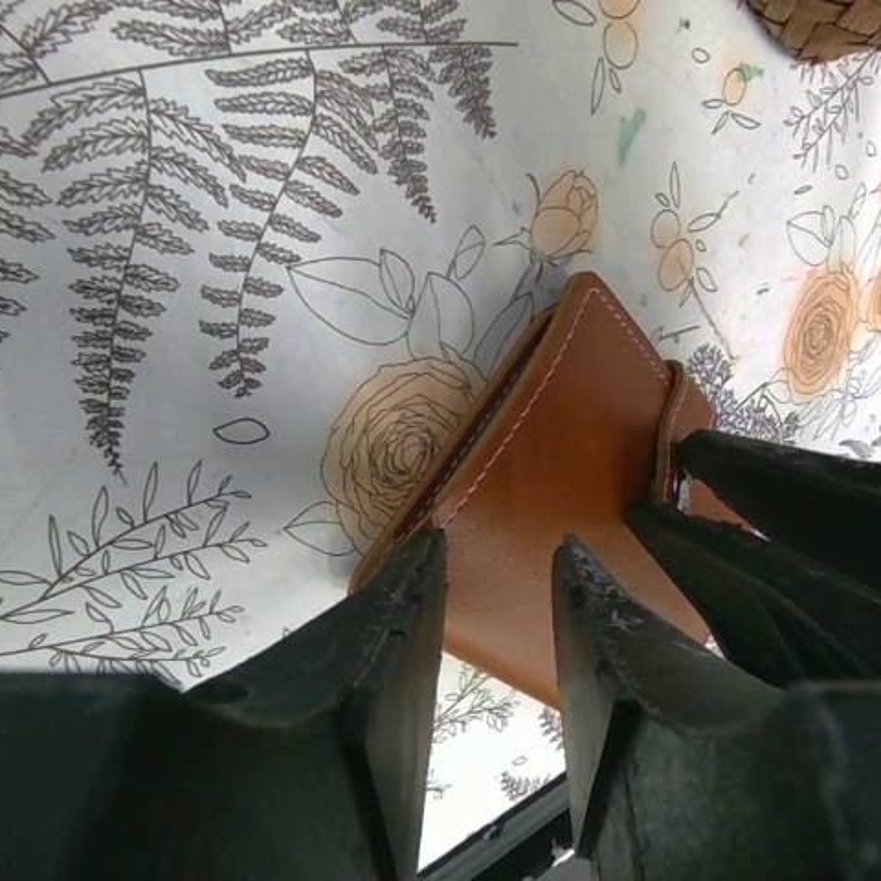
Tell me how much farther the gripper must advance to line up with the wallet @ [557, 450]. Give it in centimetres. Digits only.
2.3
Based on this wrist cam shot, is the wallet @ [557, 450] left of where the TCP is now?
No
